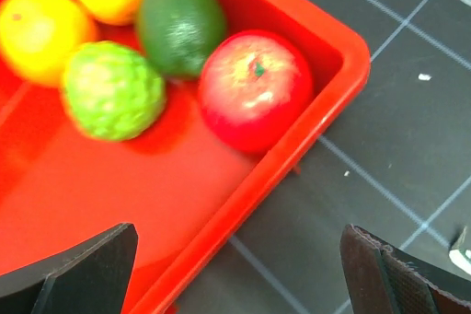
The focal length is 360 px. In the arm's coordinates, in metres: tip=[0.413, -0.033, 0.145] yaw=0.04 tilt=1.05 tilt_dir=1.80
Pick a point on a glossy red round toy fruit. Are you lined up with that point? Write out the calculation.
Glossy red round toy fruit: pixel (255, 81)
Where the gripper would land, going straight down: (294, 242)
Gap right in the image ≈ -0.007 m
Gap up in the image ≈ 0.093 m
Image right, in the arm's axes = (cos(yaw), sin(yaw)) = (cos(0.04), sin(0.04)) = (0.999, 0.040)
Image up, in the arm's axes = (-sin(yaw), cos(yaw)) = (-0.040, 0.999)
Move = gap right · image right + gap up · image up = -0.007 · (0.999, 0.040) + 0.093 · (-0.040, 0.999) = (-0.011, 0.093) m
Goal = tip + move = (0.413, -0.033) + (-0.011, 0.093) = (0.402, 0.060) m
Distance to move = √((-0.011)² + 0.093²) = 0.094 m
Lined up (within 0.02 m)? 0.094 ≥ 0.02, so no
